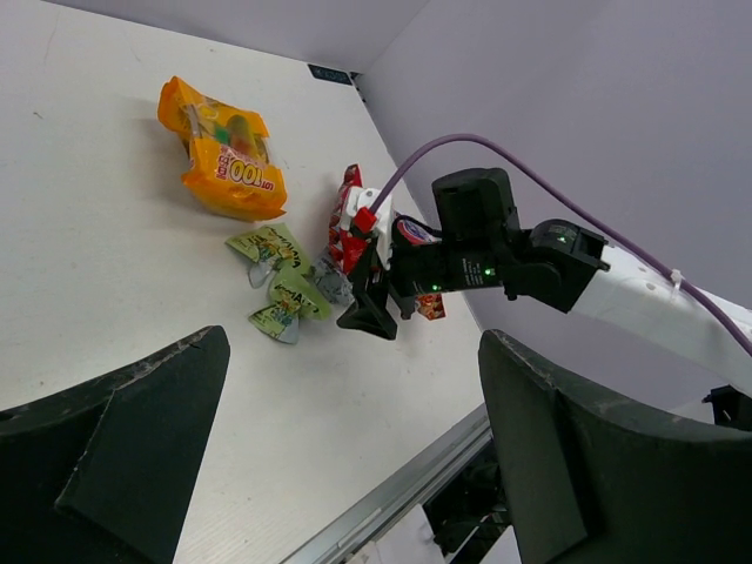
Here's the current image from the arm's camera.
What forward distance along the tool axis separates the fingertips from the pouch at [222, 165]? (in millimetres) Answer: 344 mm
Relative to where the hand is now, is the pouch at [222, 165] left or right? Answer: left
